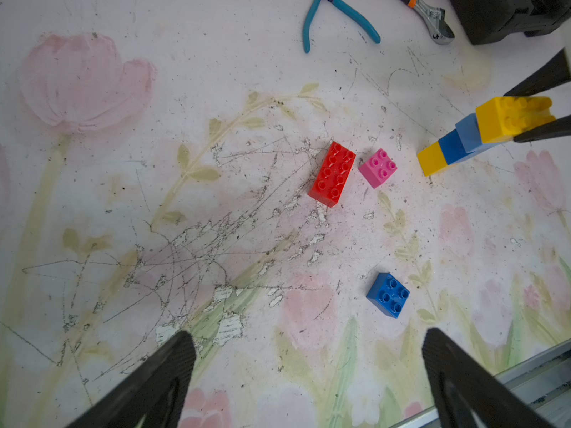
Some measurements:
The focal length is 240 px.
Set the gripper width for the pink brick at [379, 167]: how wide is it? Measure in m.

0.037 m

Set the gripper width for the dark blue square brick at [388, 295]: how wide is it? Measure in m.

0.037 m

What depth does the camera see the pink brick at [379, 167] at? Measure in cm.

28.5 cm

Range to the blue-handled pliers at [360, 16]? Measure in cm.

34.4 cm

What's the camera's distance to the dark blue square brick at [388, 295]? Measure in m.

0.247 m

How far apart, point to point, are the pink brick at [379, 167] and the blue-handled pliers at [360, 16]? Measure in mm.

220 mm

